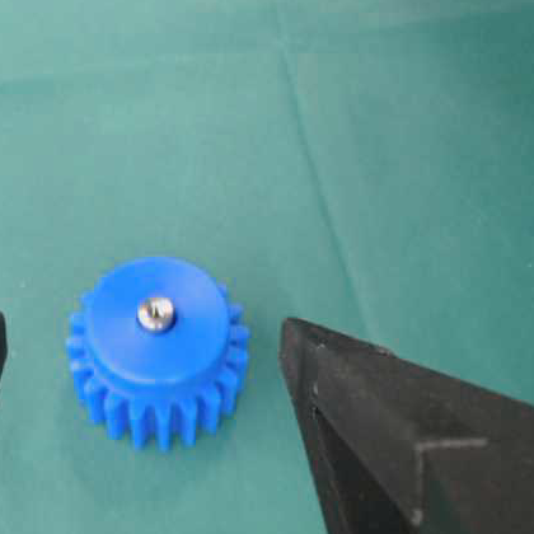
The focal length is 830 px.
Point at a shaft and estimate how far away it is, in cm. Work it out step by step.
Pixel: (155, 312)
Edges: (144, 327), (169, 302)
Size in the image = sqrt((169 - 144)^2 + (327 - 302)^2) = 35 px
Real size ≈ 1.2 cm
Depth = focal length * real size / size in the image = 830 * 1.2 / 35 = 28.5 cm
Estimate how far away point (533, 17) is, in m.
0.406
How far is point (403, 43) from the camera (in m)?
0.399
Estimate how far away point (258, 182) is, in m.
0.361
